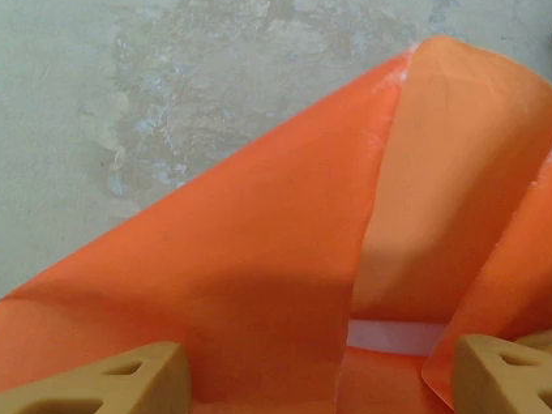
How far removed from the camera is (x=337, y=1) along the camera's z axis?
14.31 inches

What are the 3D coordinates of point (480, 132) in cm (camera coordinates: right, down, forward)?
(3.8, -1.4, 9.1)

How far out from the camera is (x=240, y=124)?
30.3 cm

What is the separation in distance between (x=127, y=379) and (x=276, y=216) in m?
0.036

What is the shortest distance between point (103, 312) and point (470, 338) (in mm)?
67

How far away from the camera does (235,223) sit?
0.094 meters

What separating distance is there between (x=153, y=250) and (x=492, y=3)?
41.8 centimetres

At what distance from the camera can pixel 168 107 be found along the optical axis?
296mm

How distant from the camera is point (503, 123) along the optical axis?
90mm

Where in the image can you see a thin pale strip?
(397, 336)

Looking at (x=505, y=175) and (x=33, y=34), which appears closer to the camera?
(x=505, y=175)

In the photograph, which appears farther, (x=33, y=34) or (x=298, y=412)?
(x=33, y=34)

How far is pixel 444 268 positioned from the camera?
103 mm

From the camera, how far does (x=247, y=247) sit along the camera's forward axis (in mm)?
94

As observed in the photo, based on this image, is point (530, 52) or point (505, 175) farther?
point (530, 52)

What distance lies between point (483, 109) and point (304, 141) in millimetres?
33

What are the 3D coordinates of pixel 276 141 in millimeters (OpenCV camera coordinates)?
(0, -12, 96)

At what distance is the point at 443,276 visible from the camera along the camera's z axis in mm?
104
